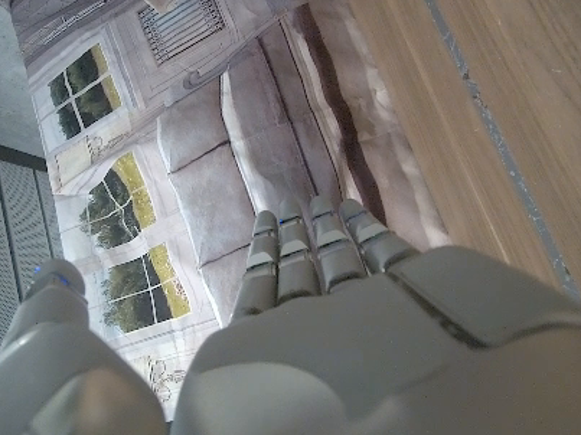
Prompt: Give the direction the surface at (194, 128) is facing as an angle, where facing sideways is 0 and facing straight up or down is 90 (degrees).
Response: 1

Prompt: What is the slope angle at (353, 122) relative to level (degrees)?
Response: 73

